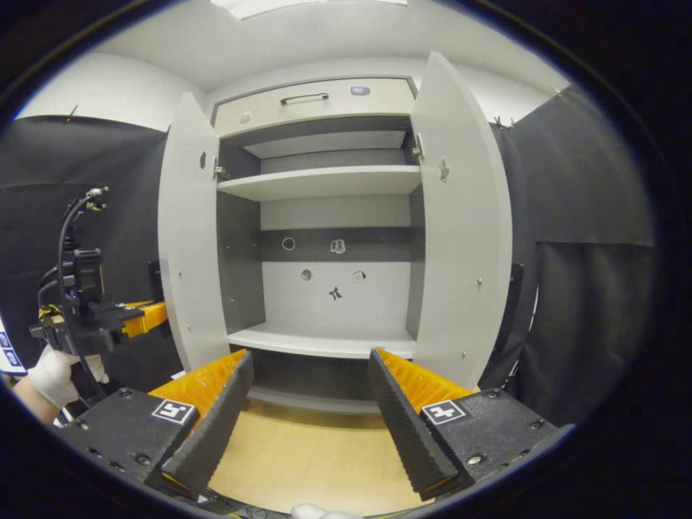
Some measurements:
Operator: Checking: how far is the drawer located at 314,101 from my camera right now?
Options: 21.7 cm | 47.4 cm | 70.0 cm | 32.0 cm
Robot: 32.0 cm
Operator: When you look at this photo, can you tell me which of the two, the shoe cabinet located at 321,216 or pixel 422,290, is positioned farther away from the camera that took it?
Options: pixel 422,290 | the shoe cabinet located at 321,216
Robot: the shoe cabinet located at 321,216
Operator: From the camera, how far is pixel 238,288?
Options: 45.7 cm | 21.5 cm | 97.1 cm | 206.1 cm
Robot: 45.7 cm
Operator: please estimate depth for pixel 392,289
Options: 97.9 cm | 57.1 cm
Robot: 57.1 cm
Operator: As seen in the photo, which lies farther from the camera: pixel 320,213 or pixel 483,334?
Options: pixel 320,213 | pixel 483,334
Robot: pixel 320,213
